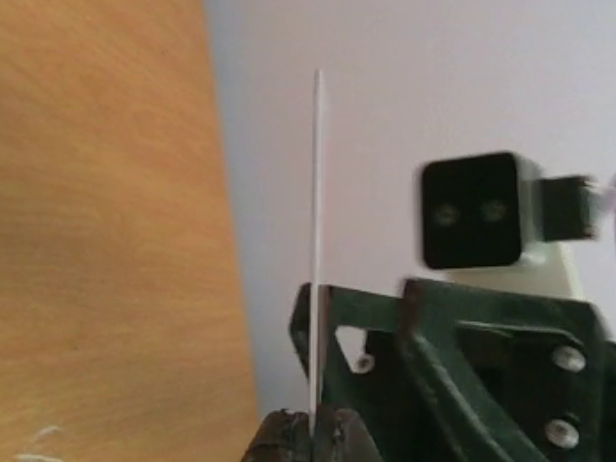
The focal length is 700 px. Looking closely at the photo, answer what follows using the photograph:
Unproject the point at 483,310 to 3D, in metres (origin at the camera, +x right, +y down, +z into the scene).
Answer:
(0.042, 0.019, 0.168)

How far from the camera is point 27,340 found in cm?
41.9

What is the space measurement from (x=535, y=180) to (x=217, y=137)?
1.943 ft

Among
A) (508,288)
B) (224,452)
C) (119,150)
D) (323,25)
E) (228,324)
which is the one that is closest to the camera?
(508,288)

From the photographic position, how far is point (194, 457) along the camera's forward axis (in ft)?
1.959

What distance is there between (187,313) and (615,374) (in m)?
0.477

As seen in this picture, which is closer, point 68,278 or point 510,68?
point 68,278

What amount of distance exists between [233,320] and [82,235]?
273mm

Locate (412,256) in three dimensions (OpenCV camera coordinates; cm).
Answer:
(11.7, 2.8, 77.7)

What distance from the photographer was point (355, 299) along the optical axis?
0.628ft

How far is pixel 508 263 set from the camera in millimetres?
235

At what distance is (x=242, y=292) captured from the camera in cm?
78.2

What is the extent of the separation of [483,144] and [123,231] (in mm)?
419

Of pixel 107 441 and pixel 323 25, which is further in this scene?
pixel 323 25

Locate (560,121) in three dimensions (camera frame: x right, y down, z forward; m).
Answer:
(0.276, -0.120, 0.755)

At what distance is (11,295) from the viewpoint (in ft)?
1.349

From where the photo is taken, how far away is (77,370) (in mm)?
460

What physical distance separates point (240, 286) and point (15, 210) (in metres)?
0.372

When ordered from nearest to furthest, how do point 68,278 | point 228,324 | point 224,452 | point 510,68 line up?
point 68,278 → point 224,452 → point 228,324 → point 510,68

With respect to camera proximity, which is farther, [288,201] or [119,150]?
[288,201]

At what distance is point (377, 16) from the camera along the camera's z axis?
82.8cm

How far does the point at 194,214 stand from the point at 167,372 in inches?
6.93

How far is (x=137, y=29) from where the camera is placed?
2.121ft
